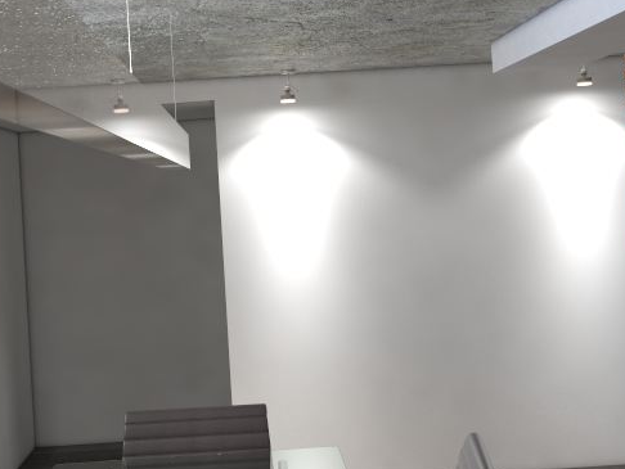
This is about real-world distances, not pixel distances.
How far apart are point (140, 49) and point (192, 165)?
2.71m

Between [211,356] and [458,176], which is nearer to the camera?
[458,176]

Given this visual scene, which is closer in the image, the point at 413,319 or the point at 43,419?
the point at 413,319

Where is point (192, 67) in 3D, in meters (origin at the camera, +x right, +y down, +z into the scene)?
(-0.57, -0.79, 5.36)

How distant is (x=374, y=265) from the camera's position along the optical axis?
19.7 feet

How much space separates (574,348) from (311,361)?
1.38 m

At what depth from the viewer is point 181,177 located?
7.28 metres

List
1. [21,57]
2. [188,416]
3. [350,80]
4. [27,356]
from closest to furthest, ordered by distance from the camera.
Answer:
[21,57], [188,416], [350,80], [27,356]

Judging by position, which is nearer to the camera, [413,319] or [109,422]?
[413,319]

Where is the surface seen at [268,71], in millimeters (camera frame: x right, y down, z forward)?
(-225, -828, 5741)

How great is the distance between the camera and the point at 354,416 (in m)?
6.03

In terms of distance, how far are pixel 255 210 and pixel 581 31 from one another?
2513mm

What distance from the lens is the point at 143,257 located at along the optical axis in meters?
7.29

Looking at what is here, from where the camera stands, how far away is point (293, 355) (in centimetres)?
599

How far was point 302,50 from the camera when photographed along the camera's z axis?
4982 mm

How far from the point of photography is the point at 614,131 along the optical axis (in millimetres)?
6057

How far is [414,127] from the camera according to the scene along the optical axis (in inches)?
236

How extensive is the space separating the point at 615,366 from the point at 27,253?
143 inches

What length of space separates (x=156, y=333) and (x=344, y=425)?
1.77 meters

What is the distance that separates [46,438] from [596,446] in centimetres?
339

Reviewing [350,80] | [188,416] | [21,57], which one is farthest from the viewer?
[350,80]

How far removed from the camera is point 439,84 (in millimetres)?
5989

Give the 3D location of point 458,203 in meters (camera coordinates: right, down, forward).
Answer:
(0.76, -0.16, 6.02)
